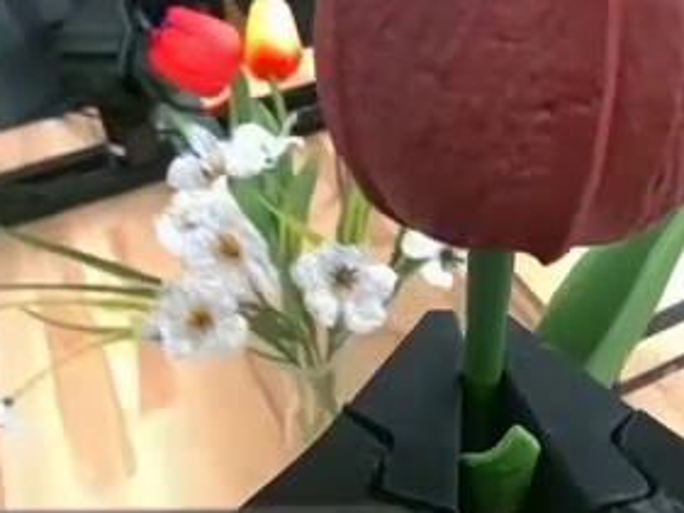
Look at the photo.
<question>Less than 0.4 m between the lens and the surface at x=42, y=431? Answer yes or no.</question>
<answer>No</answer>
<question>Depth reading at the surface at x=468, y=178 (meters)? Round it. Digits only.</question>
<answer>0.08</answer>
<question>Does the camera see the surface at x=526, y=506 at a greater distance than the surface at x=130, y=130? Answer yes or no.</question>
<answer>No</answer>
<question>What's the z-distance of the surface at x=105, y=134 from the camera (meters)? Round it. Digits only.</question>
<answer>0.80</answer>
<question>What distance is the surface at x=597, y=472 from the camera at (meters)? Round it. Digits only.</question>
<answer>0.06</answer>
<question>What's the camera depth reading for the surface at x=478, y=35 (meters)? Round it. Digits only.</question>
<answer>0.07</answer>
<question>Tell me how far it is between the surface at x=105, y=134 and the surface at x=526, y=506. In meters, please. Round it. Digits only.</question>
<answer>0.77</answer>
